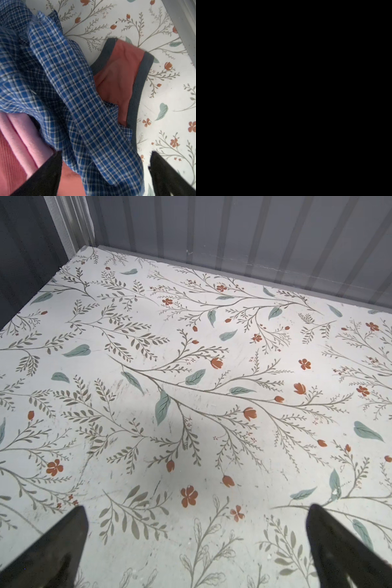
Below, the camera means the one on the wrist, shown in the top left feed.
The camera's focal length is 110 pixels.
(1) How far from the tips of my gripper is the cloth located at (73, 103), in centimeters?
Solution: 5.0cm
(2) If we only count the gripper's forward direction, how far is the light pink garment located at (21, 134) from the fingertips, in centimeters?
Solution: 2.2cm
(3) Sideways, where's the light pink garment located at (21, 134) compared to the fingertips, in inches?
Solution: left by 3.3in
